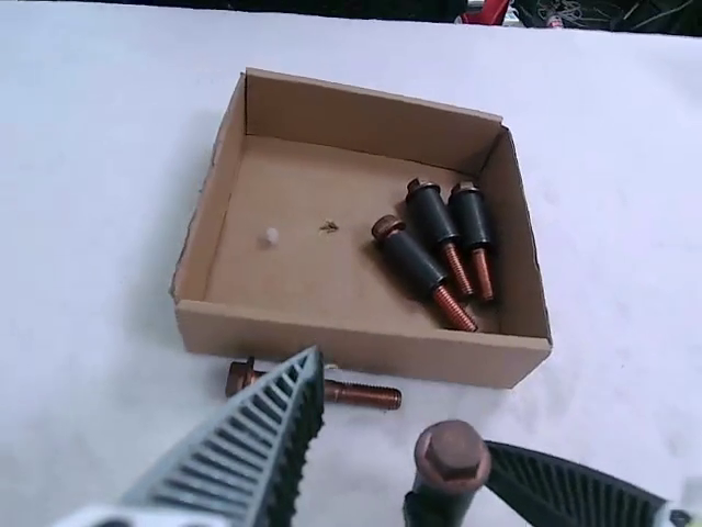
Give the depth of the point at (502, 281) relative to the camera. -> 25.0 cm
Depth-wise, which is further back, the point at (565, 417) or the point at (450, 208)? -> the point at (450, 208)
does the point at (79, 394) exceed 10 cm in distance from the camera -> yes
How far away from the viewer does the point at (93, 428) sit? -> 18.4 cm
Given the point at (494, 163) and the point at (68, 284), return the one closer to the camera. -> the point at (68, 284)
